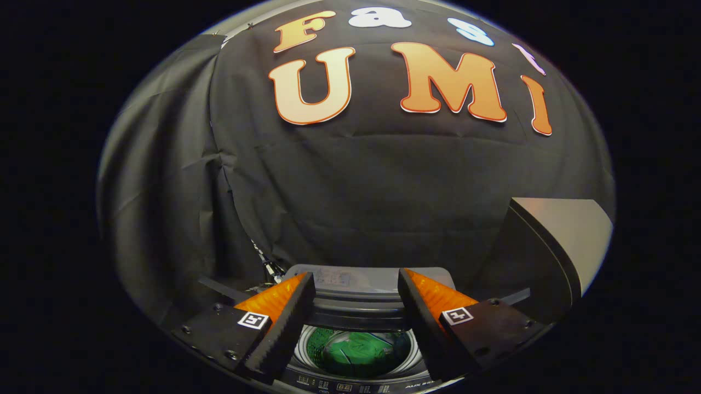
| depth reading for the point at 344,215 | 25.8 inches |
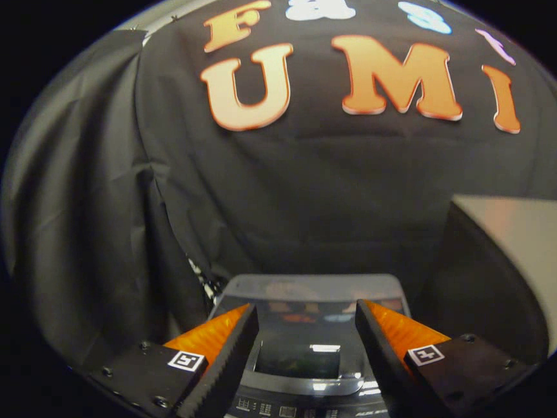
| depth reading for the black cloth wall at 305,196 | 25.2 inches |
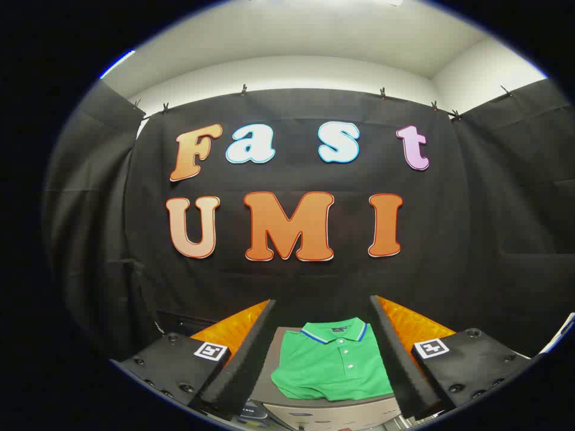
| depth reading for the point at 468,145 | 27.7 inches |
